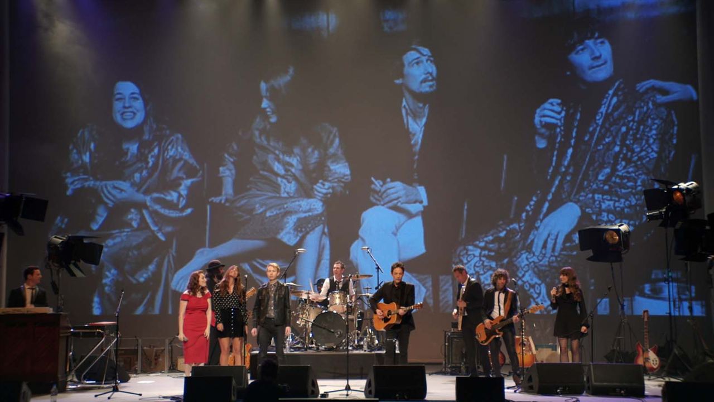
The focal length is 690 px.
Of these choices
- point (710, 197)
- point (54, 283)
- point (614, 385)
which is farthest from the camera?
point (710, 197)

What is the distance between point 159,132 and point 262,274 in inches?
142

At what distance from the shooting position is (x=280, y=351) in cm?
1069

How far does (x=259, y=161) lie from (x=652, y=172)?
7714mm

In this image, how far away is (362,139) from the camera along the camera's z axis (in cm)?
1405

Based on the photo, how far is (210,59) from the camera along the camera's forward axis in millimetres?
14352

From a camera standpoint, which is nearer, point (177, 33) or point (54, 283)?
point (54, 283)

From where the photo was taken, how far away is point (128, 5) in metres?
14.5

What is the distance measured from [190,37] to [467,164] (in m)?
6.30

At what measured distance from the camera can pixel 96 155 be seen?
14156 millimetres

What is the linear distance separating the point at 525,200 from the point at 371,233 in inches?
122

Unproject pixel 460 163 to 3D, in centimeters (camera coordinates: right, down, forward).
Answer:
(207, -75, 1387)

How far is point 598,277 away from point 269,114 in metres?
7.26

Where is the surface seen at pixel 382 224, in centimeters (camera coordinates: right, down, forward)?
(52, 46, 1377)

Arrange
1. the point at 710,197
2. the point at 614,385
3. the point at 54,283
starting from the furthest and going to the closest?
the point at 710,197 > the point at 54,283 > the point at 614,385

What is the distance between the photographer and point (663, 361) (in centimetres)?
1235

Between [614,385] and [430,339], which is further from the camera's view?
[430,339]

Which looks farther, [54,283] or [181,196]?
[181,196]

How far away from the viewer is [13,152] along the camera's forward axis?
14.2 m

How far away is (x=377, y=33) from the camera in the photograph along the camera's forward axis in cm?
1419

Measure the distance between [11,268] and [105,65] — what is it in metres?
4.54

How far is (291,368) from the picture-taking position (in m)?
8.08

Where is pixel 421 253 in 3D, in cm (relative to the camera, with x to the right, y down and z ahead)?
(128, 103, 1375)
